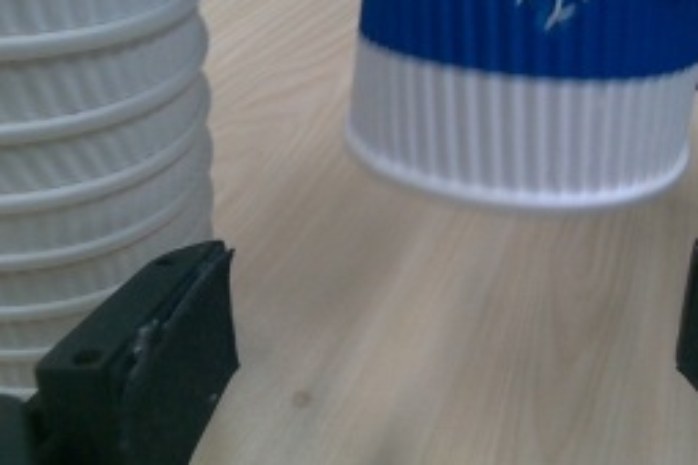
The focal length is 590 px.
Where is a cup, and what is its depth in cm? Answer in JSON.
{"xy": [535, 20], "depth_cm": 9.2}
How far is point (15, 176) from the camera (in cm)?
10.2
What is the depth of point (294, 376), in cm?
19.6
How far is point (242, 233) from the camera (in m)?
0.241
